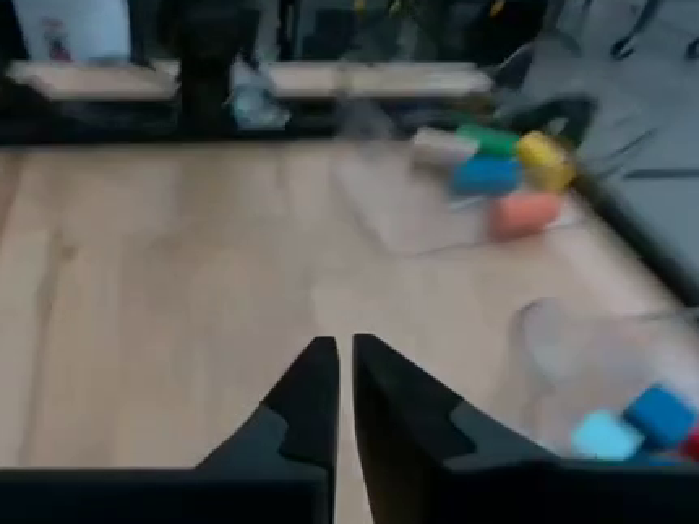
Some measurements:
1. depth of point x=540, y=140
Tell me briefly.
The distance from the camera to point x=540, y=140 is 0.59m.
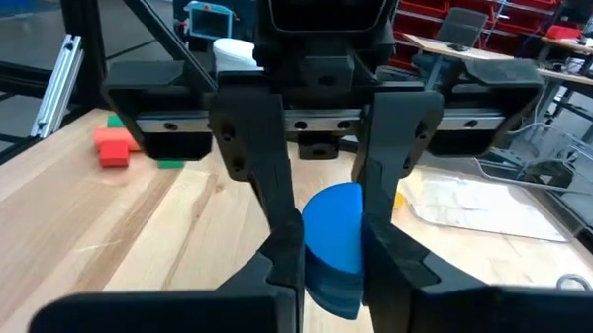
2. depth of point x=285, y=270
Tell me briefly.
The distance from the camera to point x=285, y=270 is 0.07m.
